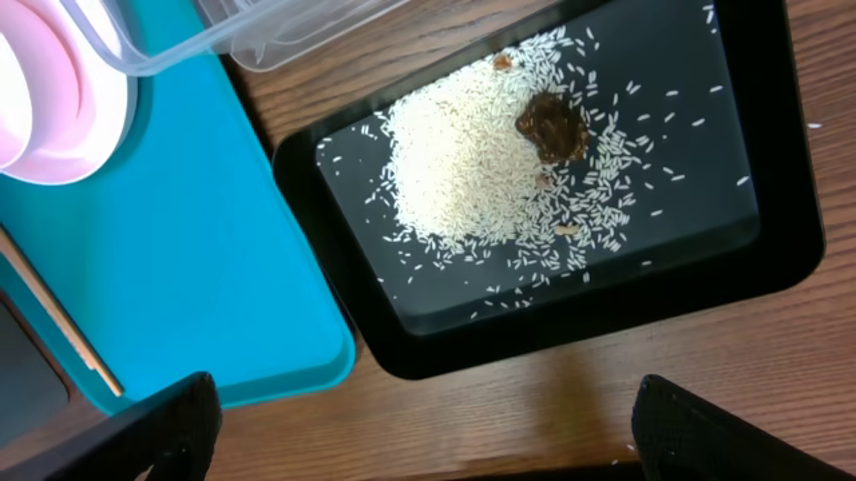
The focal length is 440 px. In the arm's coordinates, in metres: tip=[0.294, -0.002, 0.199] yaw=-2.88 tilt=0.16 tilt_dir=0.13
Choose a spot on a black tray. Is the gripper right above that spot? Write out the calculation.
Black tray: at (732, 249)
Going straight down, the gripper lands at: (477, 170)
Gap right in the picture ≈ 0.161 m
Gap up in the picture ≈ -0.043 m
Picture right, in the arm's axes = (cos(yaw), sin(yaw)) = (cos(-2.88), sin(-2.88)) = (-0.966, -0.259)
Picture up, in the arm's axes = (-sin(yaw), cos(yaw)) = (0.259, -0.966)
Move = gap right × picture right + gap up × picture up = 0.161 × (-0.966, -0.259) + (-0.043) × (0.259, -0.966) = (-0.167, 0.000) m
Target = tip + move = (0.294, -0.002) + (-0.167, 0.000) = (0.127, -0.002) m
Distance to move = √((-0.167)² + 0.000²) = 0.167 m
Lined up (within 0.02 m)? 0.167 ≥ 0.02, so no
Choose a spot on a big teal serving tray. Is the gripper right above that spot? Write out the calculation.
Big teal serving tray: at (165, 246)
Going straight down, the gripper lands at: (477, 170)
Gap right in the picture ≈ -0.250 m
Gap up in the picture ≈ -0.076 m
Picture right, in the arm's axes = (cos(yaw), sin(yaw)) = (cos(-2.88), sin(-2.88)) = (-0.966, -0.259)
Picture up, in the arm's axes = (-sin(yaw), cos(yaw)) = (0.259, -0.966)
Move = gap right × picture right + gap up × picture up = -0.250 × (-0.966, -0.259) + (-0.076) × (0.259, -0.966) = (0.222, 0.138) m
Target = tip + move = (0.294, -0.002) + (0.222, 0.138) = (0.516, 0.136) m
Distance to move = √(0.222² + 0.138²) = 0.261 m
Lined up (within 0.02 m)? 0.261 ≥ 0.02, so no
